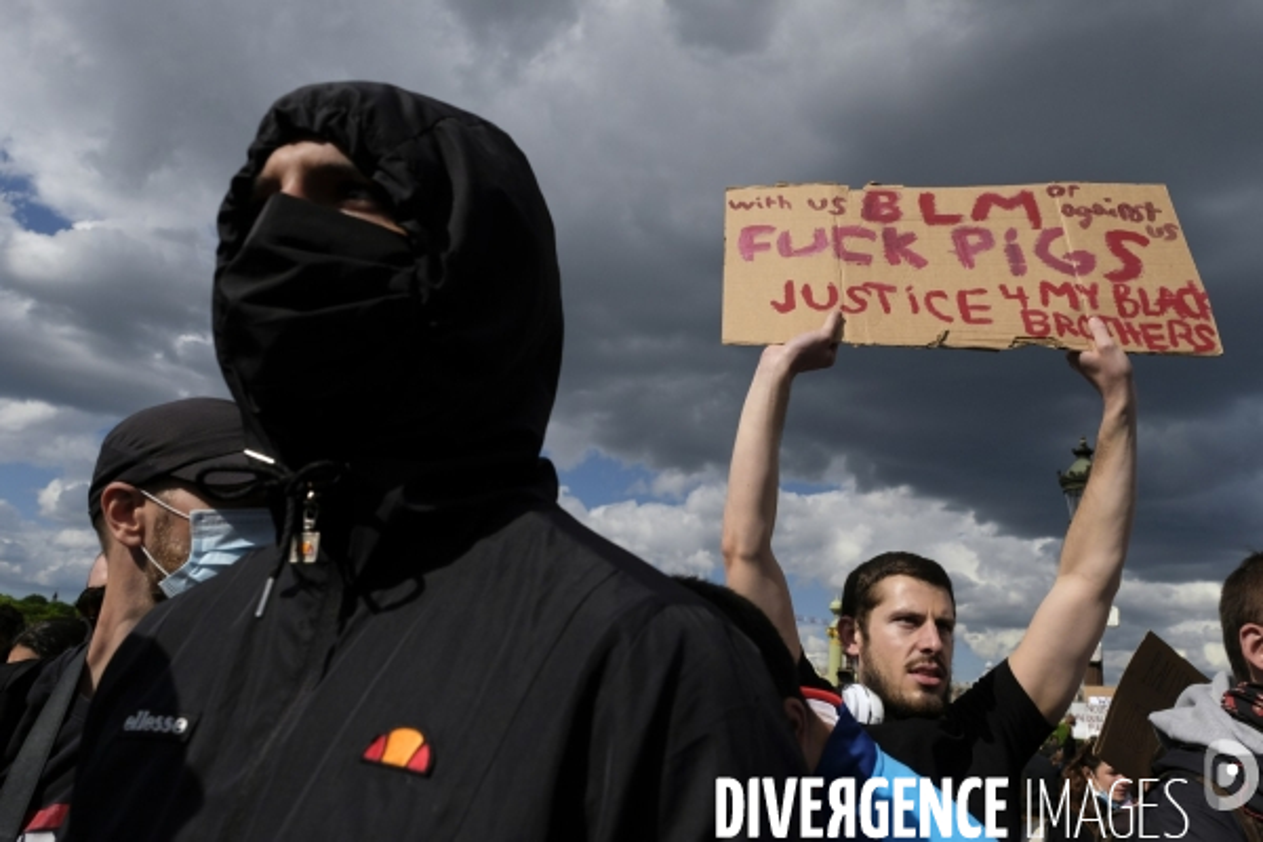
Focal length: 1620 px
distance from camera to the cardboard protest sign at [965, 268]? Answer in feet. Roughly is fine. ~9 feet.
